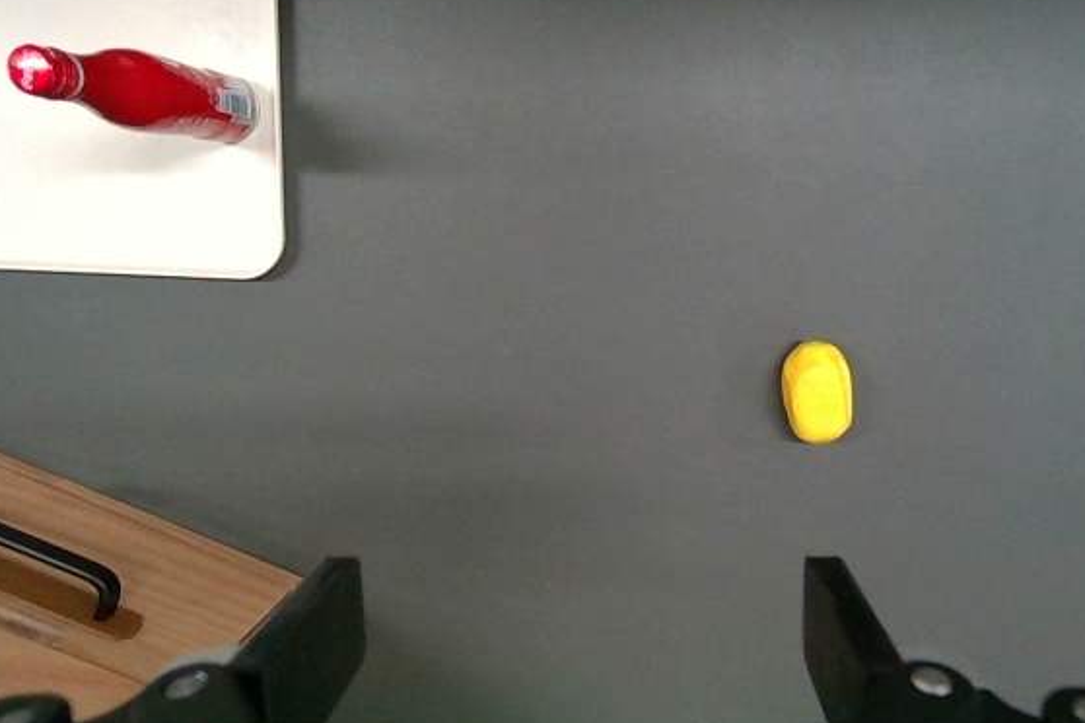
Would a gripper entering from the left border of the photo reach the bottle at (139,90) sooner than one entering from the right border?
yes
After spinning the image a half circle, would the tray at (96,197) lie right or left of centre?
right
